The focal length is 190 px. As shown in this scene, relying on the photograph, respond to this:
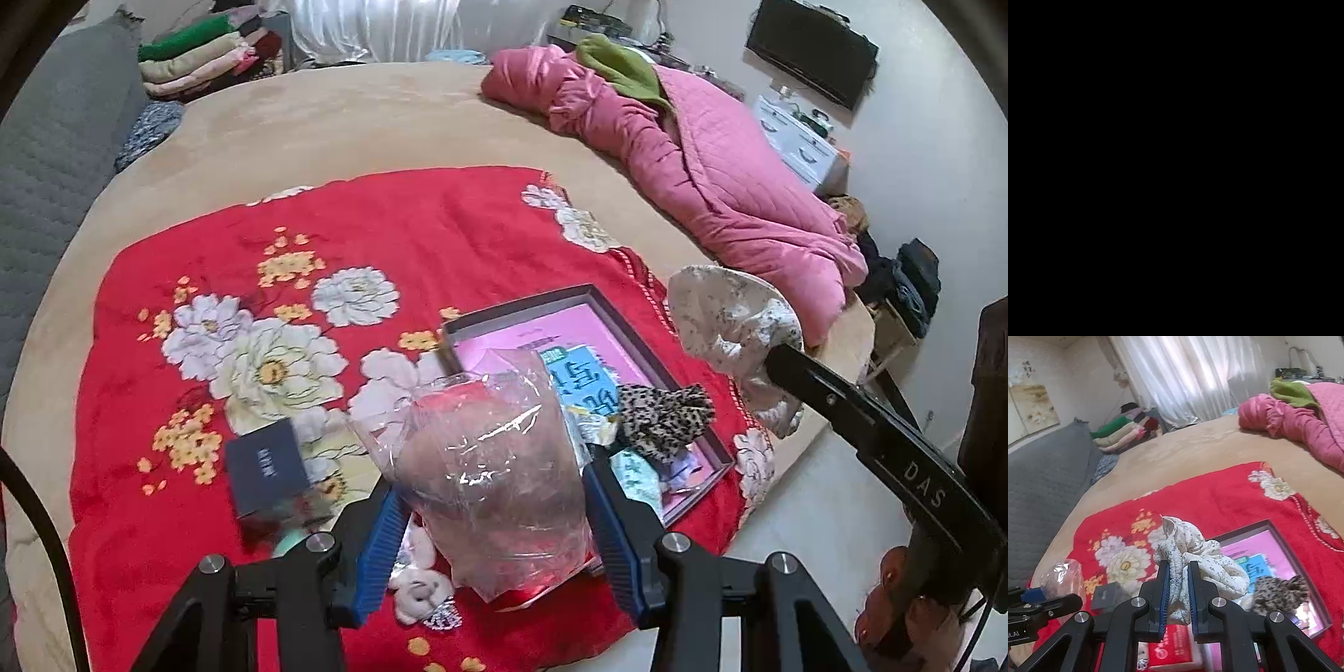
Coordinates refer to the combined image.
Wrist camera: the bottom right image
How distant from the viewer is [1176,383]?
2281 millimetres

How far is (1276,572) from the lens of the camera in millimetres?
327

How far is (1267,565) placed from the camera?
35.0 centimetres

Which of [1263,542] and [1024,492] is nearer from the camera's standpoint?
[1263,542]

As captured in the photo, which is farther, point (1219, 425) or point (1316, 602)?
point (1219, 425)

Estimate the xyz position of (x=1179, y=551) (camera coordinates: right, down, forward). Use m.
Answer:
(0.002, 0.033, 0.127)

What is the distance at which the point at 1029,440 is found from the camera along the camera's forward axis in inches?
44.37

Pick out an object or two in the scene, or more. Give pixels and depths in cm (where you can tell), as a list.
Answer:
- flowery cloth (1199,561)
- tray (1287,551): 34.1 cm

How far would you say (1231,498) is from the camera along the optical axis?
567mm

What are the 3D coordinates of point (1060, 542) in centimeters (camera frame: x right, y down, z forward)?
(-58.8, 18.5, 79.5)

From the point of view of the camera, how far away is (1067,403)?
1751mm

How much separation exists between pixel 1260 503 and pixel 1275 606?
32.9 centimetres

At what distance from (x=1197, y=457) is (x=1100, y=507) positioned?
0.585m

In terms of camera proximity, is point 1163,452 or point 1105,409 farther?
point 1105,409

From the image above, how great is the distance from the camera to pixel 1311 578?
0.879ft

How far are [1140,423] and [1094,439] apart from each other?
0.650 meters

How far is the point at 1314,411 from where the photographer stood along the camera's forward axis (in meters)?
0.637

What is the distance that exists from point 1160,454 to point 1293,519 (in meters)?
1.054
